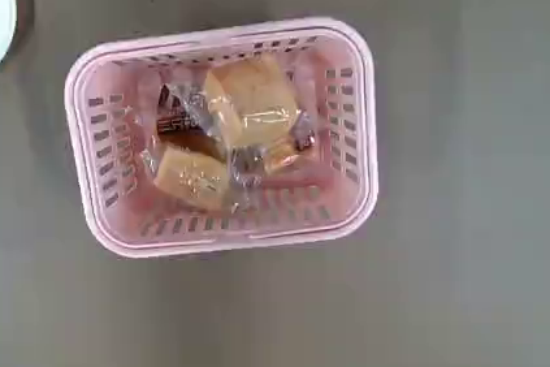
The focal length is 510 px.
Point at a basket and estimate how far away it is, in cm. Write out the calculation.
Position in the image: (221, 240)
Edge pixels: (75, 156), (375, 122)
Apparent size = sqrt((375 - 75)^2 + (156 - 122)^2) = 302 px
Real size: about 27.5 cm
Depth = focal length * real size / apparent size = 510 * 27.5 / 302 = 46.4 cm
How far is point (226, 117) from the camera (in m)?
0.48
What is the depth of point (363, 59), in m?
0.44
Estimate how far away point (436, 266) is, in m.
0.63
